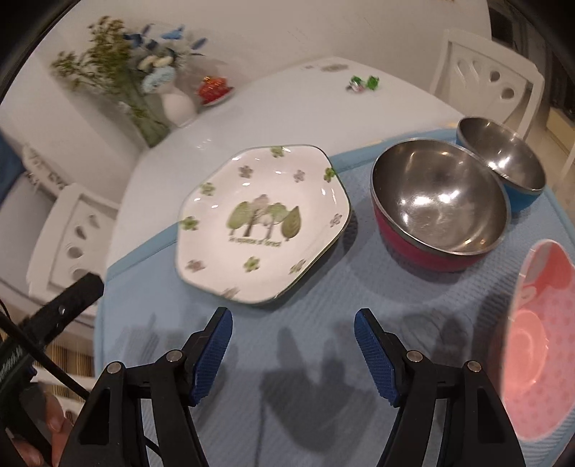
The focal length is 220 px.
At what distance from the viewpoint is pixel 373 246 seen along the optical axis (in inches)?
7.36

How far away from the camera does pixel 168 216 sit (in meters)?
0.32

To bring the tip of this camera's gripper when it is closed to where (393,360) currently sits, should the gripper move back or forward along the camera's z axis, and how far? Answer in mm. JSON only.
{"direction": "back", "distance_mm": 59}

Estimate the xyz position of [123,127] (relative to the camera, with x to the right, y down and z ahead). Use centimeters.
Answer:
(-55.0, -41.8, 48.9)

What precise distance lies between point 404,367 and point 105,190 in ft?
2.64

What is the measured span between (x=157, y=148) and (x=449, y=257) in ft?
2.39

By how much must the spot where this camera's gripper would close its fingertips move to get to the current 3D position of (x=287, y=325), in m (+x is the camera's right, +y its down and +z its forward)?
(-0.003, 0.023, 0.048)

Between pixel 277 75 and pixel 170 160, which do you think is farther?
pixel 277 75

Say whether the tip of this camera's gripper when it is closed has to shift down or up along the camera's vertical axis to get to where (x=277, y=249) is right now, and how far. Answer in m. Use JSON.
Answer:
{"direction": "up", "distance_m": 0.040}

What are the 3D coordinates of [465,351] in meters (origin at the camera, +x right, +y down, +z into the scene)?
(0.140, 0.077, 0.121)

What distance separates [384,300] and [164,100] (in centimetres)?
72.1

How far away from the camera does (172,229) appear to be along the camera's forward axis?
0.28 meters

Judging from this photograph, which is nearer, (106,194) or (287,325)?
(287,325)

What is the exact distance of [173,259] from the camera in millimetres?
253

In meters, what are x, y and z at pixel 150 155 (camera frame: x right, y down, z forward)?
(-0.416, -0.294, 0.521)

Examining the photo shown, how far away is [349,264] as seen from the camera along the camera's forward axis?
186 mm

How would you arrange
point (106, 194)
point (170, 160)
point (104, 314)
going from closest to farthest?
point (104, 314), point (170, 160), point (106, 194)

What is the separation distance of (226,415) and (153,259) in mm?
221

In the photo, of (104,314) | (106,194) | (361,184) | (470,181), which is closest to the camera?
(470,181)

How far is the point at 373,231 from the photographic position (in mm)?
193

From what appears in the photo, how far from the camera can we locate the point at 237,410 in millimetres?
152

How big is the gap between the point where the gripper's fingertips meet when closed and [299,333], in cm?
5.1

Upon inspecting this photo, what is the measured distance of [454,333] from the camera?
13.1cm

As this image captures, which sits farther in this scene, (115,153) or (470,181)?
(115,153)

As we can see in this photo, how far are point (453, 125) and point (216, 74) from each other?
0.69 m

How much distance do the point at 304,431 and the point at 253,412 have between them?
45 millimetres

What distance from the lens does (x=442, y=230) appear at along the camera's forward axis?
15.6 centimetres
